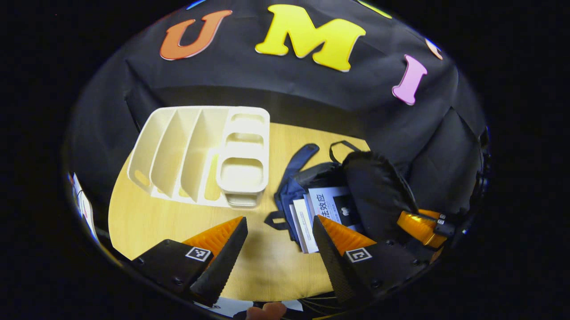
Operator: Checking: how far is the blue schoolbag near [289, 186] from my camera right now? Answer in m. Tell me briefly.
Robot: Its depth is about 0.398 m.
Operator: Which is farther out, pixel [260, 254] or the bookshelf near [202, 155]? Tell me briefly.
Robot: The bookshelf near [202, 155], it's more distant.
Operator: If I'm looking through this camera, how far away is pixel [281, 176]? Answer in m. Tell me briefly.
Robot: About 0.453 m.
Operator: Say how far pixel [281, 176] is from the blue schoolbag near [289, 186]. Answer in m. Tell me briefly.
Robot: That's roughly 0.066 m.
